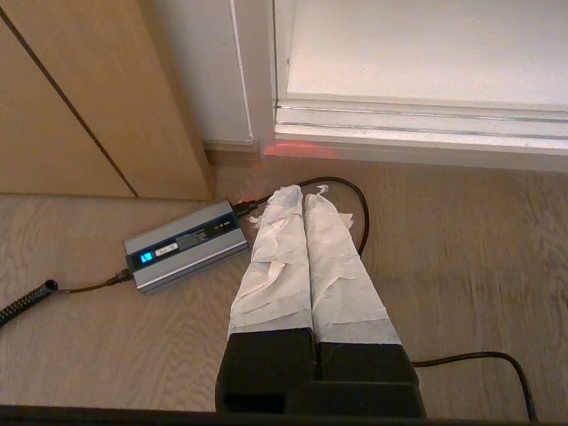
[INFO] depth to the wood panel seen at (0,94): 20.4 inches
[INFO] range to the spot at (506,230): 30.4 inches
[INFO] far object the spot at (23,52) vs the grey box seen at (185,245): The grey box seen at (185,245)
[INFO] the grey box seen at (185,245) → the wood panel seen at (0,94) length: 14.4 inches
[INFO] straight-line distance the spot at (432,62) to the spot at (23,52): 30.3 inches
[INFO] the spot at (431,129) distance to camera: 31.2 inches
